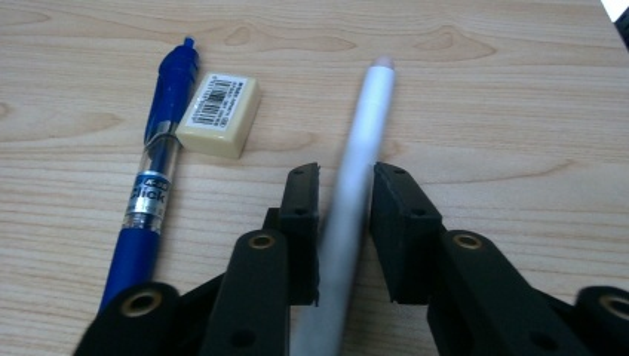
Question: If a level laser beam moves downward across the image from its top, which of the slim white pen seen at 318,335 or the eraser does it cross first?
Answer: The eraser.

Question: For the slim white pen seen at 318,335 and the eraser to be equally far from the camera by moving only the eraser, should the eraser go toward the camera or away from the camera?
Answer: Toward the camera.

Question: Swinging the camera left or right would put the eraser closer to the centre of view. Which is it?
Answer: Left.

Question: Does the eraser fall inside the left half of the frame?
Answer: Yes.

Question: To give the blue pen seen at 132,267 more sideways clearance from the slim white pen seen at 318,335, which way should the blue pen seen at 132,267 be slid in the image, right or left?
Answer: Left.

Question: In a depth visualization where nearer surfaces are drawn brighter, which would appear brighter, the eraser or the slim white pen seen at 318,335?
Answer: The slim white pen.

